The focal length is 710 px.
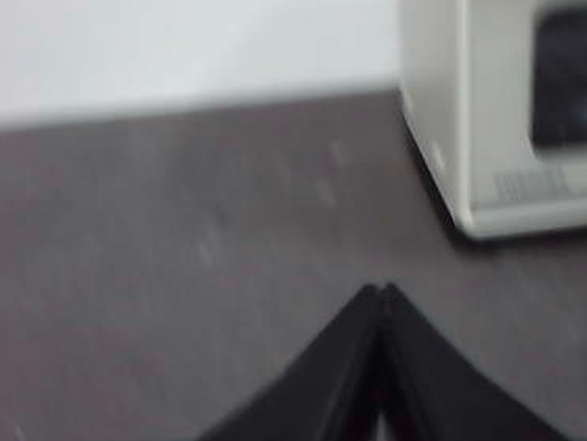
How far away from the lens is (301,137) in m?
0.631

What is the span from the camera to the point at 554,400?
1.036ft

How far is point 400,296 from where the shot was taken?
12.7 cm

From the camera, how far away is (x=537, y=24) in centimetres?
34.5

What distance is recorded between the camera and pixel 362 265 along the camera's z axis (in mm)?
437

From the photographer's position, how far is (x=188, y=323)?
0.407 meters

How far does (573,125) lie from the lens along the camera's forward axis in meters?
0.374

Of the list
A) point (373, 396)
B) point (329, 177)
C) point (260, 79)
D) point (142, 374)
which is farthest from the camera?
point (260, 79)

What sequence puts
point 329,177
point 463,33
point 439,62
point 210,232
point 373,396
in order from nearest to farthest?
point 373,396
point 463,33
point 439,62
point 210,232
point 329,177

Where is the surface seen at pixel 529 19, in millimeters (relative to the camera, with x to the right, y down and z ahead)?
(118, -101, 343)

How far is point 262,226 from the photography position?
0.497m

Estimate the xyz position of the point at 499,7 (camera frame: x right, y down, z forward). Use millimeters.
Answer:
(102, -106, 339)

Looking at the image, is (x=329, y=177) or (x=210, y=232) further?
(x=329, y=177)

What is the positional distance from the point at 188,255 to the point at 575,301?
0.240m

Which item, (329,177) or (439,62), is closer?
(439,62)

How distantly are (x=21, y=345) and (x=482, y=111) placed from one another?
27.5cm

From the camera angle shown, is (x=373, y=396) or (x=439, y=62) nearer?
(x=373, y=396)

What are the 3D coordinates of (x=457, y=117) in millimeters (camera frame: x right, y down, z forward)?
(87, -55, 370)

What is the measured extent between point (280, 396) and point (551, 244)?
0.371 meters

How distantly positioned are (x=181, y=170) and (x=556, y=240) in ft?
1.007

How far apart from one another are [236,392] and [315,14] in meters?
0.461

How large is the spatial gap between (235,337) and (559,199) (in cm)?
19.6

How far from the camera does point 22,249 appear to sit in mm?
509
